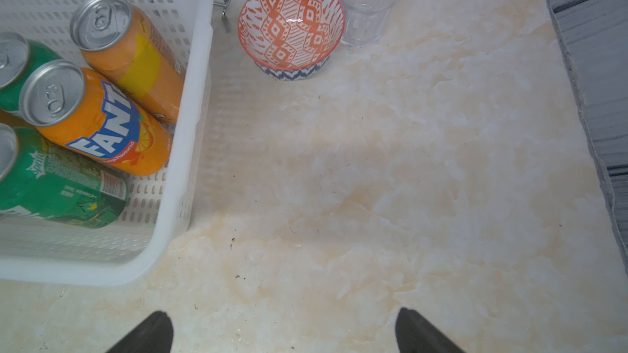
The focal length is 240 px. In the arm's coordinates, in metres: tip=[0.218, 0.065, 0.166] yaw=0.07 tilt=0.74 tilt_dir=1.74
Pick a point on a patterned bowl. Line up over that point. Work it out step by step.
Patterned bowl: pixel (290, 21)
Going straight down, the gripper lands at: (299, 273)
Offset right in the image ≈ -0.008 m
Offset up in the image ≈ 0.279 m
Image right, in the arm's axes = (cos(yaw), sin(yaw)) = (cos(0.07), sin(0.07)) = (0.998, 0.070)
Image up, in the arm's axes = (-sin(yaw), cos(yaw)) = (-0.070, 0.998)
Move = offset right × image right + offset up × image up = -0.008 × (0.998, 0.070) + 0.279 × (-0.070, 0.998) = (-0.028, 0.278) m
New position = tip + move = (0.218, 0.065) + (-0.028, 0.278) = (0.190, 0.343) m
Length of the move = √((-0.028)² + 0.278²) = 0.279 m
Lined up before moving (within 0.02 m)? 0.279 ≥ 0.02, so no
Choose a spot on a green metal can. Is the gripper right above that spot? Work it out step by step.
Green metal can: pixel (6, 56)
Going straight down, the gripper lands at: (299, 273)
Offset right in the image ≈ -0.233 m
Offset up in the image ≈ 0.162 m
Image right, in the arm's axes = (cos(yaw), sin(yaw)) = (cos(0.07), sin(0.07)) = (0.998, 0.070)
Image up, in the arm's axes = (-sin(yaw), cos(yaw)) = (-0.070, 0.998)
Move = offset right × image right + offset up × image up = -0.233 × (0.998, 0.070) + 0.162 × (-0.070, 0.998) = (-0.244, 0.145) m
New position = tip + move = (0.218, 0.065) + (-0.244, 0.145) = (-0.026, 0.210) m
Length of the move = √((-0.244)² + 0.145²) = 0.284 m
Lined up (within 0.02 m)? 0.284 ≥ 0.02, so no
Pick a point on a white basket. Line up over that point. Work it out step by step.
White basket: pixel (22, 249)
Going straight down, the gripper lands at: (299, 273)
Offset right in the image ≈ -0.211 m
Offset up in the image ≈ 0.021 m
Image right, in the arm's axes = (cos(yaw), sin(yaw)) = (cos(0.07), sin(0.07)) = (0.998, 0.070)
Image up, in the arm's axes = (-sin(yaw), cos(yaw)) = (-0.070, 0.998)
Move = offset right × image right + offset up × image up = -0.211 × (0.998, 0.070) + 0.021 × (-0.070, 0.998) = (-0.212, 0.006) m
New position = tip + move = (0.218, 0.065) + (-0.212, 0.006) = (0.006, 0.071) m
Length of the move = √((-0.212)² + 0.006²) = 0.212 m
Lined up before moving (within 0.02 m)? 0.212 ≥ 0.02, so no
